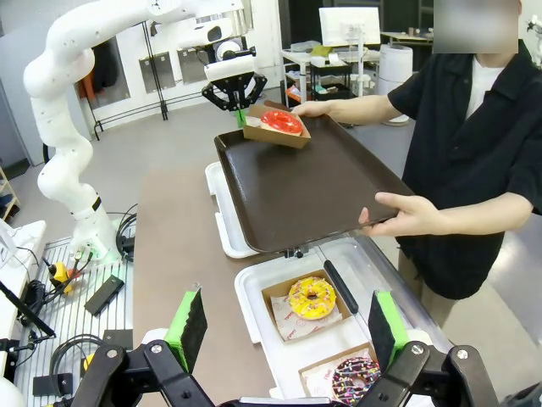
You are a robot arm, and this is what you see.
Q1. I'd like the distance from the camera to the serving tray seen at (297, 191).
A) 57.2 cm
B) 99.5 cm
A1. A) 57.2 cm

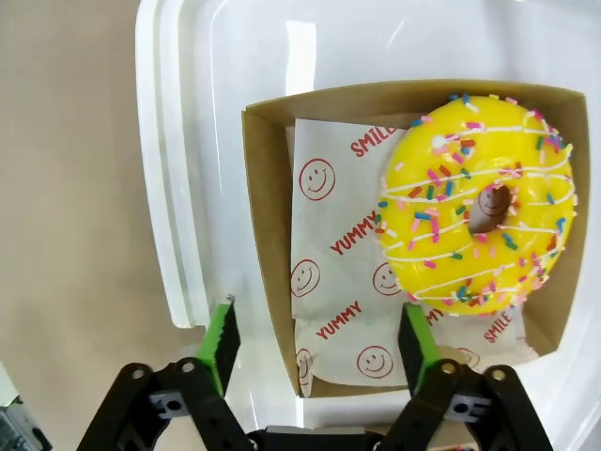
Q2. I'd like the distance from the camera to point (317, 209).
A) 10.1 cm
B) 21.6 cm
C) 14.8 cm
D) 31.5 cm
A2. C) 14.8 cm

